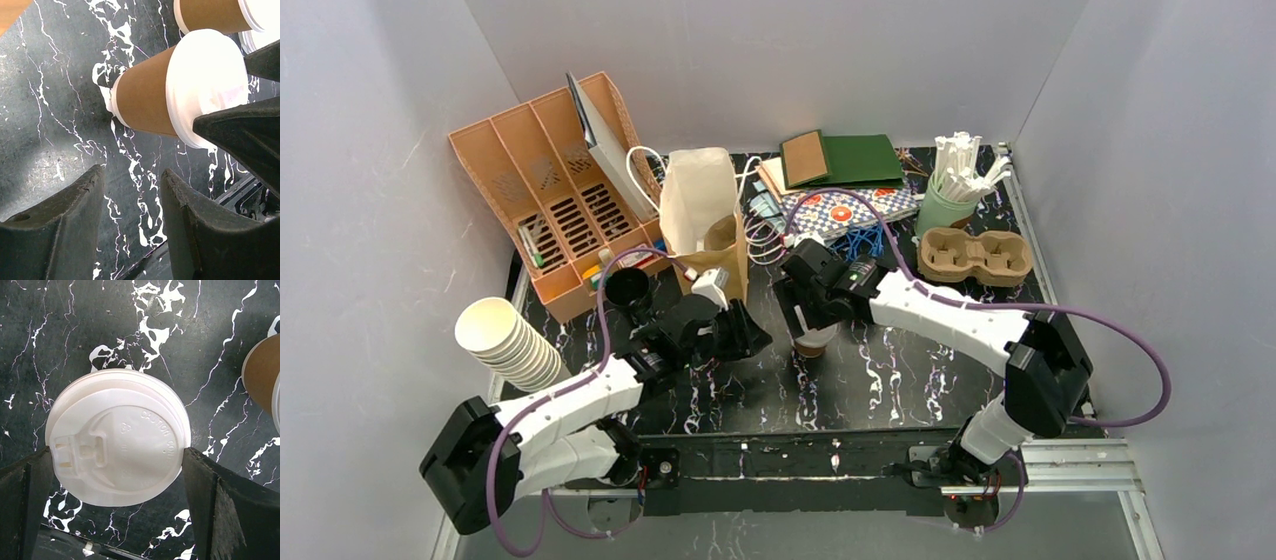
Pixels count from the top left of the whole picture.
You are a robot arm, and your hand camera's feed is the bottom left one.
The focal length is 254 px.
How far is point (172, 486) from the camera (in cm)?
27.6
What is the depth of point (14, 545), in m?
0.096
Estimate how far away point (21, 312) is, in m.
0.215
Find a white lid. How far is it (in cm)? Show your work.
Pixel: (117, 436)
Endpoints: (97, 371), (140, 503)
Apparent span = sqrt((140 - 97)^2 + (503 - 371)^2) = 139 px
Actual span: about 8.2 cm
Depth = focal length * actual span / apparent span = 254 * 8.2 / 139 = 15.0 cm
